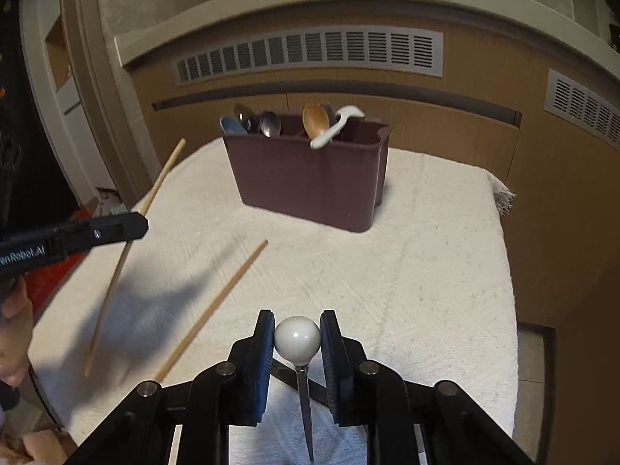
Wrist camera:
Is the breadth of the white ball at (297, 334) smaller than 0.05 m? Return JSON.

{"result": true}

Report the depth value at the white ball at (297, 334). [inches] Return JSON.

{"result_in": 4.3}

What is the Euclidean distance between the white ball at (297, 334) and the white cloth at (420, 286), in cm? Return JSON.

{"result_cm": 16.5}

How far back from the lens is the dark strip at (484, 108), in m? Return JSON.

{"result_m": 0.311}

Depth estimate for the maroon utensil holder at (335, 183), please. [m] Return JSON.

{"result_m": 0.255}

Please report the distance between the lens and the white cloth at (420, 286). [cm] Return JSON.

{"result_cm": 22.6}

